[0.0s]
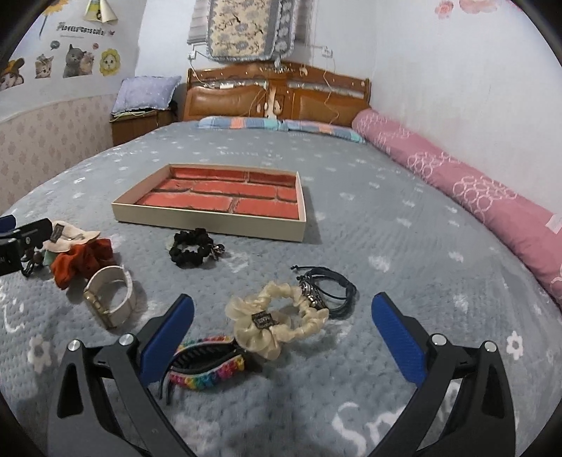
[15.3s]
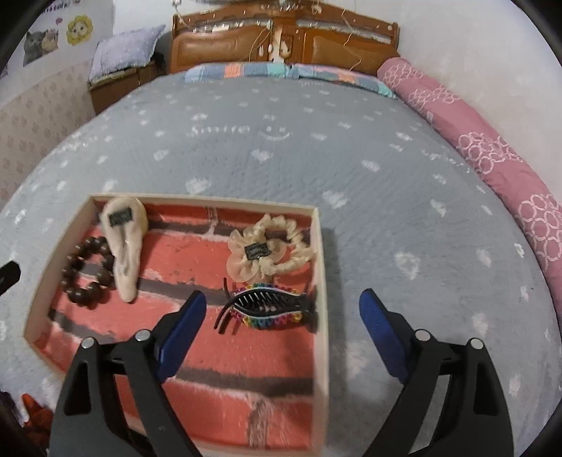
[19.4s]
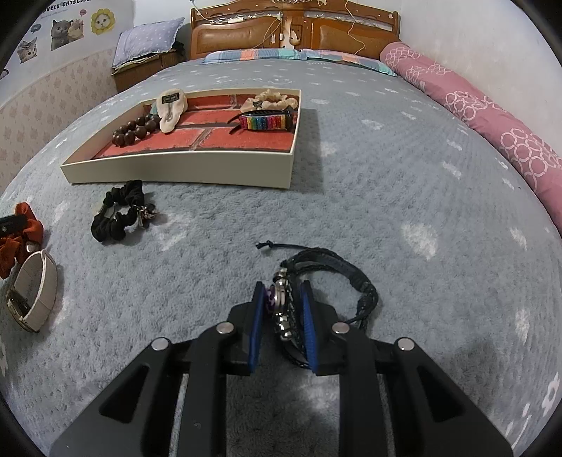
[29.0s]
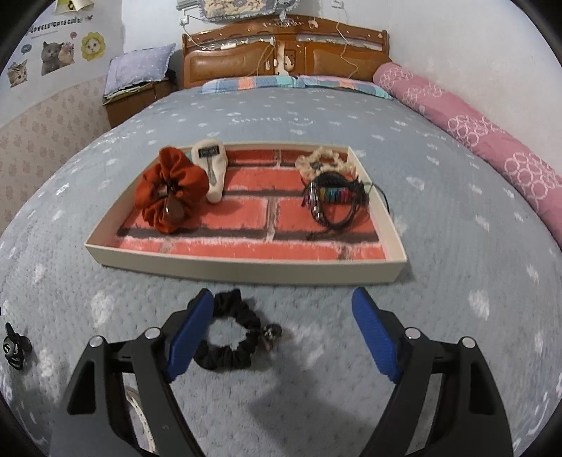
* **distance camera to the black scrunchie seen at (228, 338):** 15 centimetres
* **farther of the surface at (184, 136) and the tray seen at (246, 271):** the surface at (184, 136)
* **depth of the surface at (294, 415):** 11 centimetres
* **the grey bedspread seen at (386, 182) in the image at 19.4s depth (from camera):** 19 centimetres
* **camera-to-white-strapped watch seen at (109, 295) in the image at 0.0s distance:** 18 centimetres
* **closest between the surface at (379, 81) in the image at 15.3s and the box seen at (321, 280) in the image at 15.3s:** the box seen at (321, 280) in the image at 15.3s
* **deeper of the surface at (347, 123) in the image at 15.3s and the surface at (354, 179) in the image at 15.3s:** the surface at (347, 123) in the image at 15.3s
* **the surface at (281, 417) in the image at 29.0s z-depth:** 11 centimetres
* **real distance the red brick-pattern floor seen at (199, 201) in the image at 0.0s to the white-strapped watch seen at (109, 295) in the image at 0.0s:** 25 centimetres
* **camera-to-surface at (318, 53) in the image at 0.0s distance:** 154 centimetres
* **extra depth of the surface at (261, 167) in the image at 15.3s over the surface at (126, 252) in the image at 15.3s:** 15 centimetres
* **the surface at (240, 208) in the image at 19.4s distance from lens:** 17 centimetres
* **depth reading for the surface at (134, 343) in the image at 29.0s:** 6 centimetres
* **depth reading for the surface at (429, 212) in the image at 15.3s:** 30 centimetres
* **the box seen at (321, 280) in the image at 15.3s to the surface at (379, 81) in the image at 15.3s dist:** 146 centimetres
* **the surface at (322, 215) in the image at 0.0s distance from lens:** 39 centimetres
